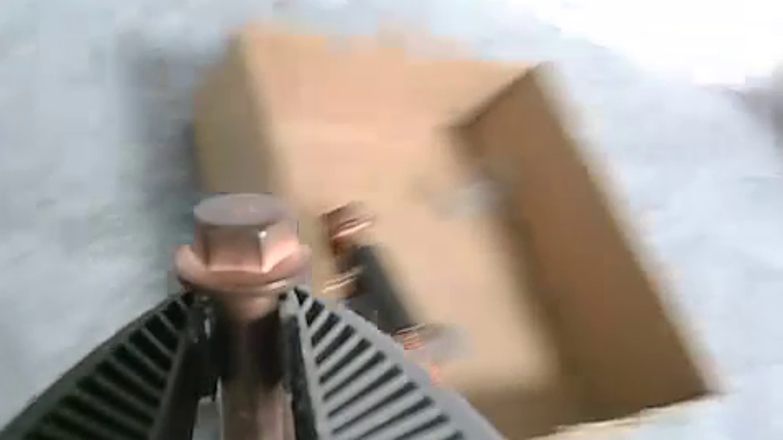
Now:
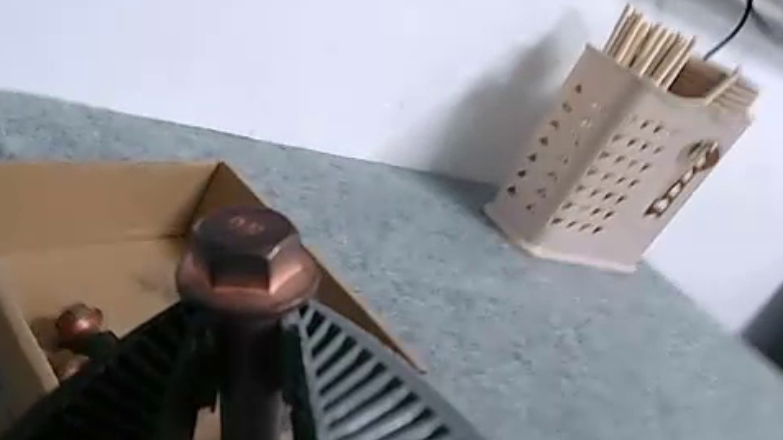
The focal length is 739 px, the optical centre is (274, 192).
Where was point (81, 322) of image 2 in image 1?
[351, 228]
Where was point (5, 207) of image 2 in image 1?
[296, 81]
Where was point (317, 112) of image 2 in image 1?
[648, 1]
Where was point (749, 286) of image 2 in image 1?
out of view
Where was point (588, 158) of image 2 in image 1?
out of view
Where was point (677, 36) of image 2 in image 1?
out of view
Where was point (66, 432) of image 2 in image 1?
on the gripper
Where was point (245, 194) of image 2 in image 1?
[555, 112]
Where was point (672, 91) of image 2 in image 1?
out of view
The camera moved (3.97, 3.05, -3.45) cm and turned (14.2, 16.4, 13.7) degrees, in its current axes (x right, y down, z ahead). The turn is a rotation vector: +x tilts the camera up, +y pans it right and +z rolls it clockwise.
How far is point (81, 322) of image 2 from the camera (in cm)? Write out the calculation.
Same point in image 1: (351, 228)
Lens distortion: small
Corrected for the turn = (351, 228) rotated by (-14.2, -16.4, -13.7) degrees = (167, 424)
Shift in y = 424 - 322 = 102 px
Pixels from centre = 424 - 192 = 232 px
Depth = (focal length * move down - pixels from centre * move ahead) / shift = (739 * 3.05 - 232 * (-3.45)) / 102 = (2253.95 - (-800.4)) / 102 = 3054.35 / 102 = 29.9 cm
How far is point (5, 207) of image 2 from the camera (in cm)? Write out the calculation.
Same point in image 1: (296, 81)
Lens distortion: small
Corrected for the turn = (296, 81) rotated by (-14.2, -16.4, -13.7) degrees = (76, 288)
Shift in y = 288 - 207 = 81 px
Pixels from centre = 288 - 192 = 96 px
Depth = (focal length * move down - pixels from centre * move ahead) / shift = (739 * 3.05 - 96 * (-3.45)) / 81 = (2253.95 - (-331.2)) / 81 = 2585.15 / 81 = 31.9 cm
